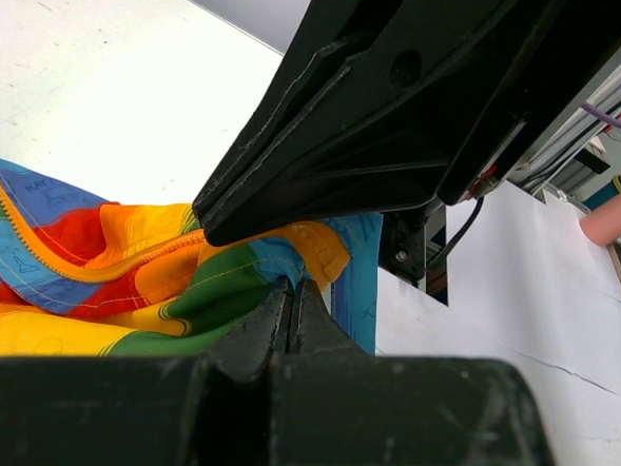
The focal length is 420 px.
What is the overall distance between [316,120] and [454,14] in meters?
0.040

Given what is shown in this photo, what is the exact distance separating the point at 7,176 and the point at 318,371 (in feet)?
1.078

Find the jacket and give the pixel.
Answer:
(110, 259)

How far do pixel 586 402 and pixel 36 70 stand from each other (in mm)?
695

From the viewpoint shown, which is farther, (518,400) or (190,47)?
(190,47)

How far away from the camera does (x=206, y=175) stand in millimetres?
409

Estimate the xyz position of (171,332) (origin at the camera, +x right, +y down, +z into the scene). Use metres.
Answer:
(-0.055, 0.040, 0.163)

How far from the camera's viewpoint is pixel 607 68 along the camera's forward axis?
9.6cm

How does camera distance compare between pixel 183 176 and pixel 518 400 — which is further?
pixel 183 176

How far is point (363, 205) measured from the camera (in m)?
0.144

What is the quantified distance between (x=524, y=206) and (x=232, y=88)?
1.729 ft

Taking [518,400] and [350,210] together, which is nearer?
[518,400]

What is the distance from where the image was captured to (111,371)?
0.113 ft

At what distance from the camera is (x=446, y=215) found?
22.78 inches

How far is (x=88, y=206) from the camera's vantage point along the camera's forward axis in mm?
309

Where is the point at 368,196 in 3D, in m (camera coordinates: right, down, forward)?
(0.020, -0.012, 0.144)

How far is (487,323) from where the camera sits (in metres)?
0.483

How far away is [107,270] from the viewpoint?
25.9cm
